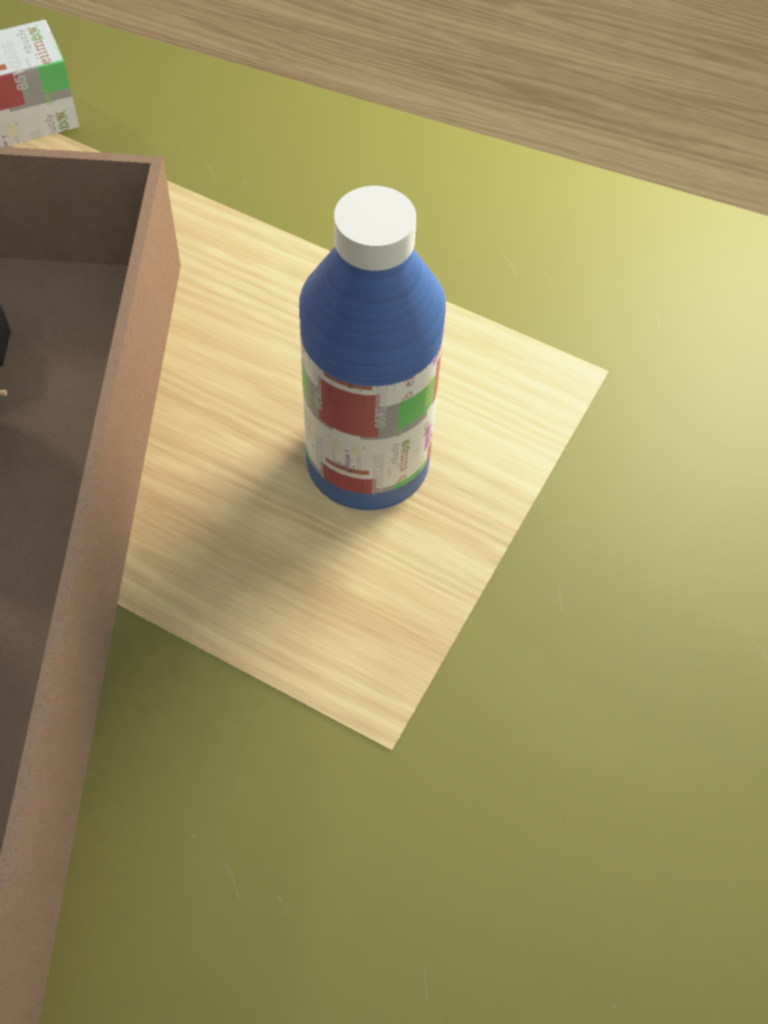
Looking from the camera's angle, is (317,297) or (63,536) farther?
(63,536)

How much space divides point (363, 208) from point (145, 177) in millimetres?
180

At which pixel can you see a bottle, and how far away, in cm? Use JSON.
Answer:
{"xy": [370, 355], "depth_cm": 47.3}

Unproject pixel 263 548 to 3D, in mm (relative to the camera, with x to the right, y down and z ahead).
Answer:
(-55, 17, 557)

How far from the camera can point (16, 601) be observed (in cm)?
53.6

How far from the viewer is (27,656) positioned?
0.523 m

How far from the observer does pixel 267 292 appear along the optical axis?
25.04 inches

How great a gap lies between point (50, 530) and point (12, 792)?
12.2cm

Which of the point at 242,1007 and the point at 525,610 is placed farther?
the point at 525,610

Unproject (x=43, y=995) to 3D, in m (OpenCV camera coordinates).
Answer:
(-0.127, 0.180, 0.454)

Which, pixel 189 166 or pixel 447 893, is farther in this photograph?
pixel 189 166

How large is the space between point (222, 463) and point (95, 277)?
134 mm

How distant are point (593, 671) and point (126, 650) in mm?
203

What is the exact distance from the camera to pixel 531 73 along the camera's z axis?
2.073 meters

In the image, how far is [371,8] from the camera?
2.150 metres

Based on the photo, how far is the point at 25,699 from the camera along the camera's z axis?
51.2 centimetres

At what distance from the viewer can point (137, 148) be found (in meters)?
0.689

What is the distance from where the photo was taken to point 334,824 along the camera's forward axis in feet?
1.615
